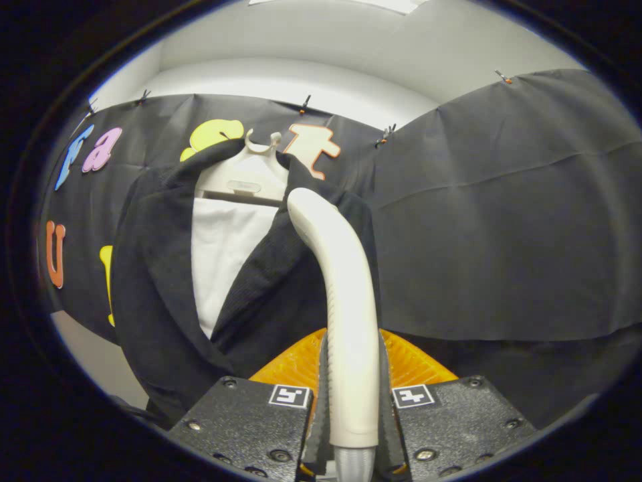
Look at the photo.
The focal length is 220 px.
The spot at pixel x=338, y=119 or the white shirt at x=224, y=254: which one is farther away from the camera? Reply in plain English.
Of the spot at pixel x=338, y=119 and the white shirt at x=224, y=254, the one farther from the camera is the spot at pixel x=338, y=119.

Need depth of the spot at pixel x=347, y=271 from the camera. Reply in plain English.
The camera sees the spot at pixel x=347, y=271 at a depth of 11.9 cm.

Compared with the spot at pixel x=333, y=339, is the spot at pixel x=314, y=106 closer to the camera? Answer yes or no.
no

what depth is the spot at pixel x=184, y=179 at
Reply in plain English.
The spot at pixel x=184, y=179 lies at roughly 23.2 cm from the camera.

